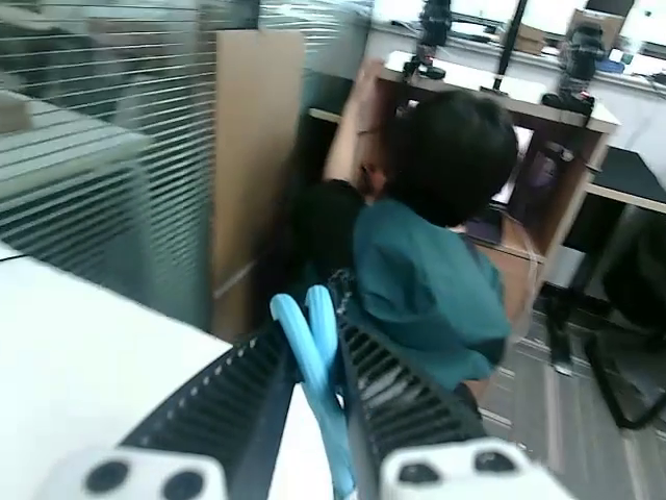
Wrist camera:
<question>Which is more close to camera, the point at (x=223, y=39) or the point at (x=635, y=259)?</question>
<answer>the point at (x=223, y=39)</answer>
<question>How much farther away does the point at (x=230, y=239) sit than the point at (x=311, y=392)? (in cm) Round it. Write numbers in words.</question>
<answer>one hundred seventeen centimetres</answer>
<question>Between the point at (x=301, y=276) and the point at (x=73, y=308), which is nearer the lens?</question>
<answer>the point at (x=73, y=308)</answer>
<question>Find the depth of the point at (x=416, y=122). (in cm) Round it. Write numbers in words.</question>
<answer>seventy-six centimetres</answer>
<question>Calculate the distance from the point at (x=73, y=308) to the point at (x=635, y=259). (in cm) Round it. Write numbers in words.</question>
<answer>one hundred eighty-eight centimetres</answer>
